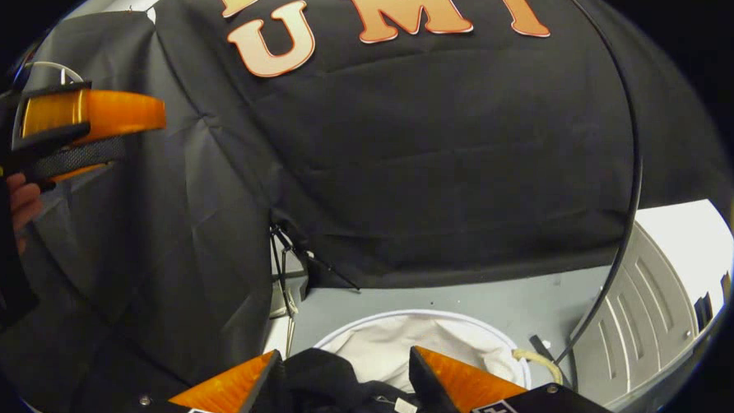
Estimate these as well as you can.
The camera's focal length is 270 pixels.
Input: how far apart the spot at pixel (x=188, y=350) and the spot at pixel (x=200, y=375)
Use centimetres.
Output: Roughly 16.2 centimeters in a straight line.
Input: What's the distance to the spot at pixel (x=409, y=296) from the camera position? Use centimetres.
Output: That's 113.4 centimeters.
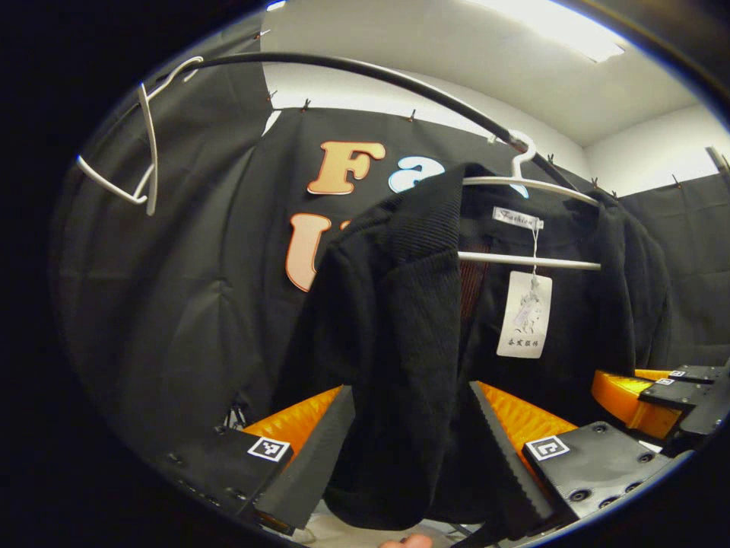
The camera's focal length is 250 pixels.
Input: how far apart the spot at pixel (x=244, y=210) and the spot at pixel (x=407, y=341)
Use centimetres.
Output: Roughly 90.2 centimeters in a straight line.
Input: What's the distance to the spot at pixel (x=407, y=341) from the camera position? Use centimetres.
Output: That's 17.6 centimeters.
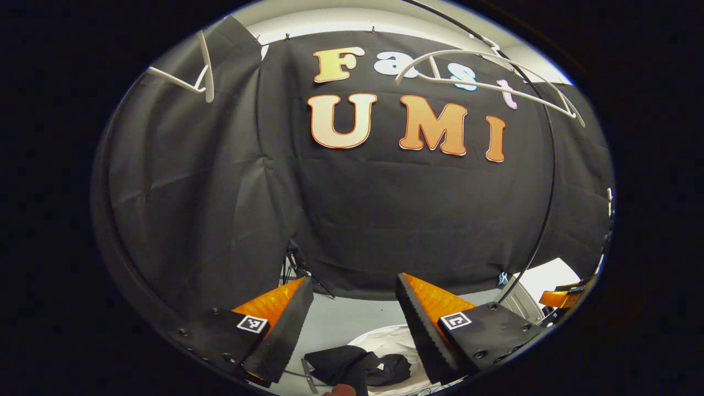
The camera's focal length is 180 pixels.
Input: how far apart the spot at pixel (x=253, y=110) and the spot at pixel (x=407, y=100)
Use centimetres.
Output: Roughly 73.1 centimeters in a straight line.
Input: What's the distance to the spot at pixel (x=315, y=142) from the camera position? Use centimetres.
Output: That's 75.6 centimeters.
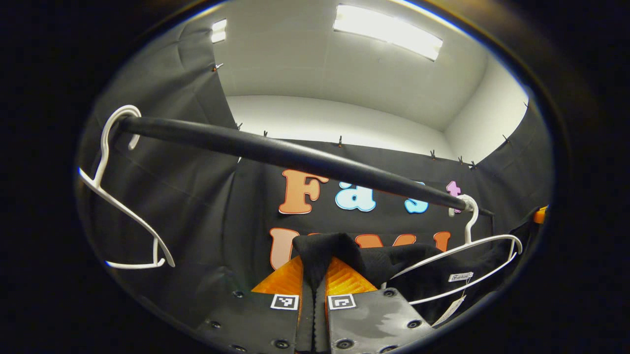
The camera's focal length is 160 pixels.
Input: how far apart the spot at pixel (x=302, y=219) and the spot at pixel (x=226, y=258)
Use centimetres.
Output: Roughly 49.6 centimeters in a straight line.
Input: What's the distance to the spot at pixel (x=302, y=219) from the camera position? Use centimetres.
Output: That's 74.2 centimeters.
